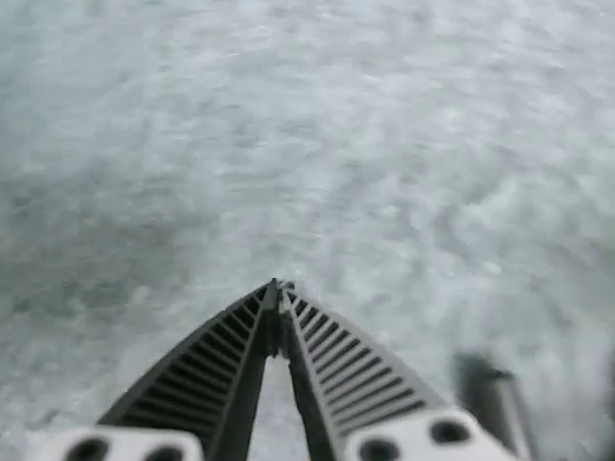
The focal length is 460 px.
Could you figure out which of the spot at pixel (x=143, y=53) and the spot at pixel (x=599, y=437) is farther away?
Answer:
Probably the spot at pixel (x=143, y=53).
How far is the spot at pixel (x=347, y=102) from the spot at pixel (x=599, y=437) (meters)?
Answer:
roughly 0.170 metres
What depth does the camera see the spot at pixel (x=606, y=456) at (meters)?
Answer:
Its depth is about 0.176 metres.
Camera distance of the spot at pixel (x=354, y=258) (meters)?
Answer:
It's roughly 0.189 metres from the lens.
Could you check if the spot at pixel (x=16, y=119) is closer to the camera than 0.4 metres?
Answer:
Yep.
